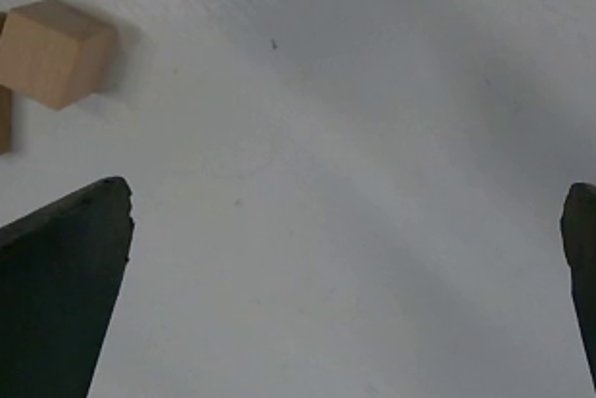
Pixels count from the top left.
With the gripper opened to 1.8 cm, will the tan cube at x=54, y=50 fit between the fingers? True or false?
false
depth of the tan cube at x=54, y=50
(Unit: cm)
From the viewpoint of this photo, the tan cube at x=54, y=50 is 27.4 cm away.
